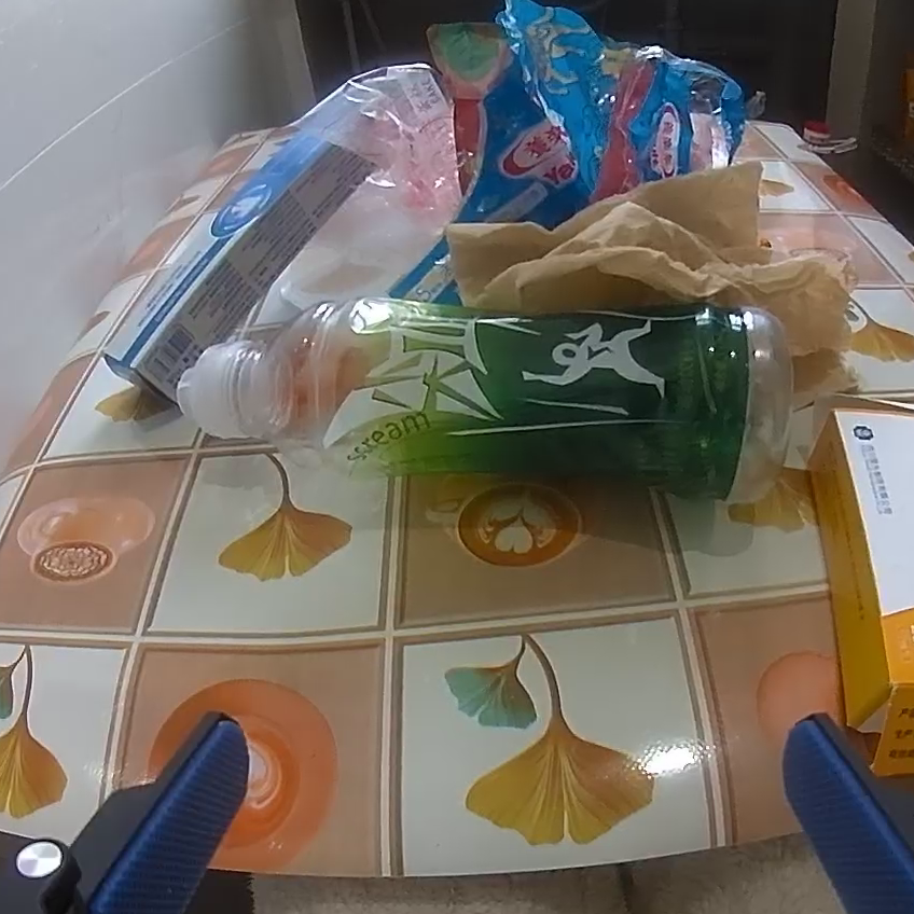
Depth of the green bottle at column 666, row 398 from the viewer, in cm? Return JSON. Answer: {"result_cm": 20.3}
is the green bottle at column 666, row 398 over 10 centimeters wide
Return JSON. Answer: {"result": false}
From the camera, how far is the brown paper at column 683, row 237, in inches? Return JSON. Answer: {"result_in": 8.7}
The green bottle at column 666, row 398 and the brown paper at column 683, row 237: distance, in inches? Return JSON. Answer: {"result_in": 2.8}
